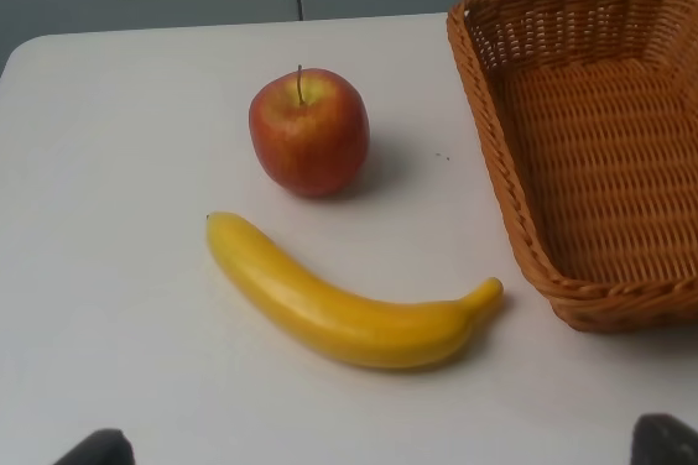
[INFO] required jaw opening for the apple: 77 mm
[INFO] camera-to-apple distance: 467 mm
[INFO] viewer distance to the banana: 423 mm
[INFO] the basket distance from lens: 453 mm
